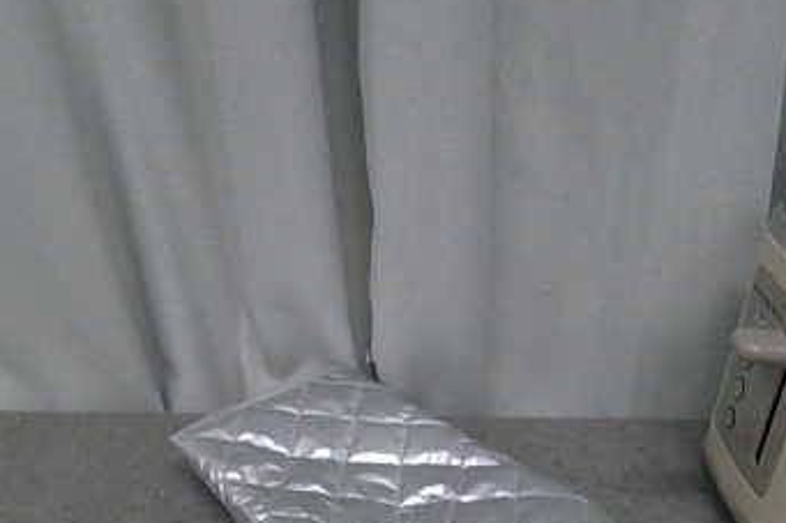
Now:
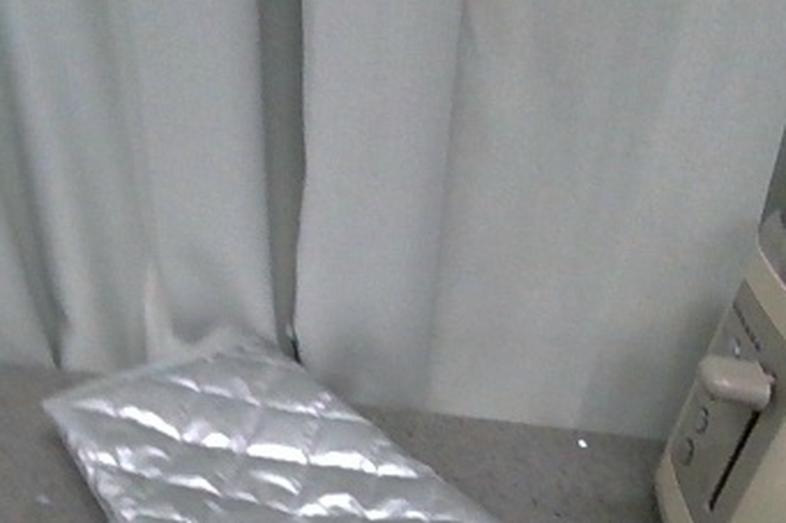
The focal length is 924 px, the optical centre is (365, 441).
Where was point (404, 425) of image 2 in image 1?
[476, 429]
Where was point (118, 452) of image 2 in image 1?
[242, 470]
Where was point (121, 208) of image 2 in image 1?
[214, 268]
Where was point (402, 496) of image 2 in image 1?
[488, 480]
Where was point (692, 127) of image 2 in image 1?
[699, 142]
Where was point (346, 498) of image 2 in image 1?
[441, 488]
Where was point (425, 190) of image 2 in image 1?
[476, 221]
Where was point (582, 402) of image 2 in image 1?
[629, 393]
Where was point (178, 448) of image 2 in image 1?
[290, 462]
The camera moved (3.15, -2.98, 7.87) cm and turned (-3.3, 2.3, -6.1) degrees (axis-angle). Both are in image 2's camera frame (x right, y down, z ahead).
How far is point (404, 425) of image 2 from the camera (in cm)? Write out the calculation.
Same point in image 1: (476, 429)
Lens distortion: small
Corrected for the turn = (476, 429) rotated by (3.3, -2.3, 6.1) degrees = (442, 386)
Parallax in y = 386 − 425 = -39 px
Pixels from centre = 386 − 441 = -55 px
Depth = (focal length × move down − pixels from centre × move ahead) / parallax = (924 × (-2.98) − (-55) × 7.87) / (-39) = (-2753.52 − (-432.85)) / (-39) = -2320.67 / (-39) = 59.5 cm
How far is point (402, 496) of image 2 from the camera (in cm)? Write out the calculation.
Same point in image 1: (488, 480)
Lens distortion: small
Corrected for the turn = (488, 480) rotated by (3.3, -2.3, 6.1) degrees = (448, 438)
Parallax in y = 438 − 496 = -58 px
Pixels from centre = 438 − 441 = -3 px
Depth = (focal length × move down − pixels from centre × move ahead) / parallax = (924 × (-2.98) − (-3) × 7.87) / (-58) = (-2753.52 − (-23.61)) / (-58) = -2729.91 / (-58) = 47.1 cm
